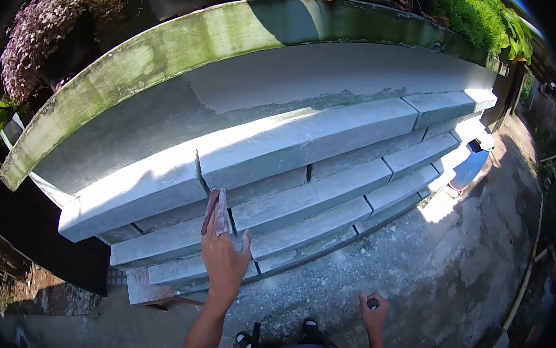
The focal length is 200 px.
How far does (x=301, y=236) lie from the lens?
835 millimetres

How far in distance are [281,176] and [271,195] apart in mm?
91

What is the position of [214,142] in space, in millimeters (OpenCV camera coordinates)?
(-144, -71, 435)

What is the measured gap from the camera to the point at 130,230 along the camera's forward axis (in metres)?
0.535

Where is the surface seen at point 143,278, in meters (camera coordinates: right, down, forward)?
(-0.924, 0.711, 1.020)

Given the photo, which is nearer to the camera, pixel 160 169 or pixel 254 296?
pixel 160 169

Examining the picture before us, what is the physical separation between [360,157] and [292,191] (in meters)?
0.275

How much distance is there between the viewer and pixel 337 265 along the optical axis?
1411 millimetres

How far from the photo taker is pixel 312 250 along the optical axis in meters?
1.045

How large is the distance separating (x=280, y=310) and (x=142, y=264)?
3.530ft

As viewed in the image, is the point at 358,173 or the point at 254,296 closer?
the point at 358,173

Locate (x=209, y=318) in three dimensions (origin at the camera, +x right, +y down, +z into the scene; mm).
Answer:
(-126, 270, 291)

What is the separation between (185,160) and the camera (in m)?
0.407

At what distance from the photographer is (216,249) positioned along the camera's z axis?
1.028 feet

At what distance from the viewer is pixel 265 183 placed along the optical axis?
0.609 metres

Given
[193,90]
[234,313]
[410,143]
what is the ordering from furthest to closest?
[234,313]
[410,143]
[193,90]

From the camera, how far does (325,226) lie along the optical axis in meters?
0.857

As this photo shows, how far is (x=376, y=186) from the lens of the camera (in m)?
0.931

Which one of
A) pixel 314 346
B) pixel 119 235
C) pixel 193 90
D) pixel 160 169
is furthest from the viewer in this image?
pixel 119 235

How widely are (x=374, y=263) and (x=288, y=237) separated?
1.041 metres

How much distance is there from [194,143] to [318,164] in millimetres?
365

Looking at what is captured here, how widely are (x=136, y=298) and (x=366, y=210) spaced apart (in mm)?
1520
